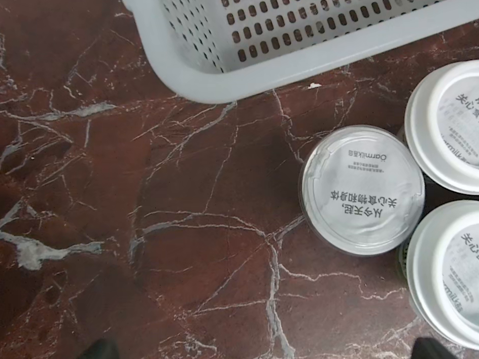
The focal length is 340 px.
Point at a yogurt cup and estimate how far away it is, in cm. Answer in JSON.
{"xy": [361, 185], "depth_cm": 20.5}
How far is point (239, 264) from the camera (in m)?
0.25
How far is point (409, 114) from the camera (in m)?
0.20
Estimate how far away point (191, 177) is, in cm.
26.6
